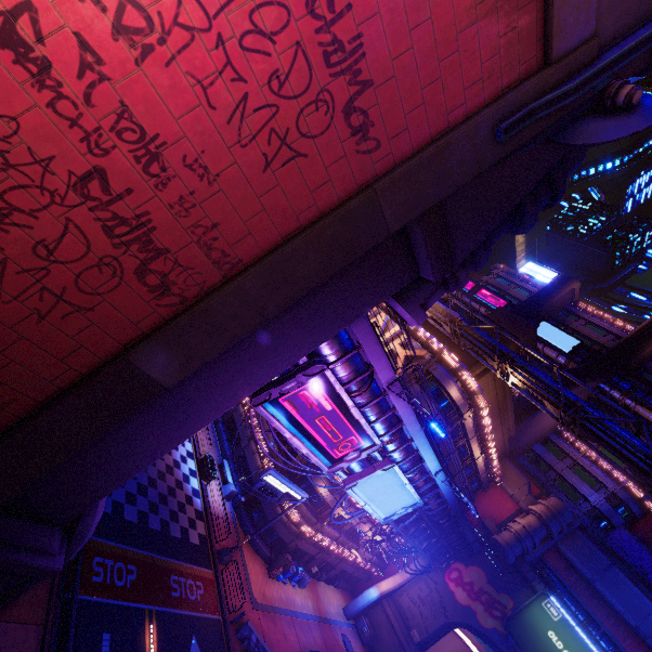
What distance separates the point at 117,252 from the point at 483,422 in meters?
33.7

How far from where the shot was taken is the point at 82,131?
5191 mm

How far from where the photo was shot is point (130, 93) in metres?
5.20

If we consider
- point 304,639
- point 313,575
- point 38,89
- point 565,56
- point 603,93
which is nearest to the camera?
point 38,89

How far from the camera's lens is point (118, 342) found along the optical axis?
280 inches

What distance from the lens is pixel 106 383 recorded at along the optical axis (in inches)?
281

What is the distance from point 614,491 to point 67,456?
2341 inches

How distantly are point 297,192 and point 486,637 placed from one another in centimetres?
4850

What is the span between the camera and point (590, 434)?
66.0 ft

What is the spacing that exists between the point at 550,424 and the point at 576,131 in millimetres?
51936

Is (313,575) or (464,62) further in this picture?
(313,575)

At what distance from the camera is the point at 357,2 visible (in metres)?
5.80

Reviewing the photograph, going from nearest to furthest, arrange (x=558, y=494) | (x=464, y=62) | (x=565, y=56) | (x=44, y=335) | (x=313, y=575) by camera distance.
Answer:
(x=44, y=335) → (x=464, y=62) → (x=565, y=56) → (x=313, y=575) → (x=558, y=494)

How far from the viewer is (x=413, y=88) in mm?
6937

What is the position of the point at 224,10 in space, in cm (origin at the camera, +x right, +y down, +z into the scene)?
(-152, -473, 516)

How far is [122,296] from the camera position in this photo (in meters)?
6.67

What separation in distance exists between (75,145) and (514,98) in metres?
8.69

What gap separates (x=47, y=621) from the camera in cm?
1251

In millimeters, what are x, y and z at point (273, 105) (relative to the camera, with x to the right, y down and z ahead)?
(-926, -3876, 6066)

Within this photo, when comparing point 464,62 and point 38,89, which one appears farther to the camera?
point 464,62

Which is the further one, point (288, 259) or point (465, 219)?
point (465, 219)

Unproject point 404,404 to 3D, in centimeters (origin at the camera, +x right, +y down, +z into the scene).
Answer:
(373, 373, 1652)

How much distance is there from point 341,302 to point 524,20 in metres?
7.39
